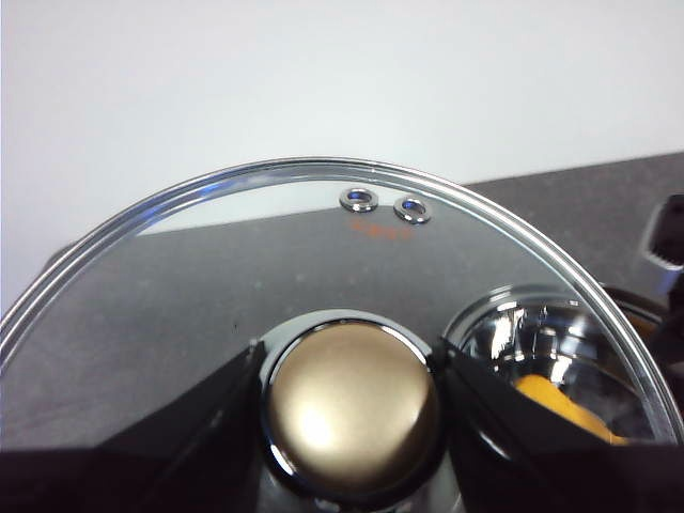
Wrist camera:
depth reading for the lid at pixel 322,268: 755 millimetres
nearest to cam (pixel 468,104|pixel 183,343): pixel 183,343
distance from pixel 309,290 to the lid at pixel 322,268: 50 millimetres
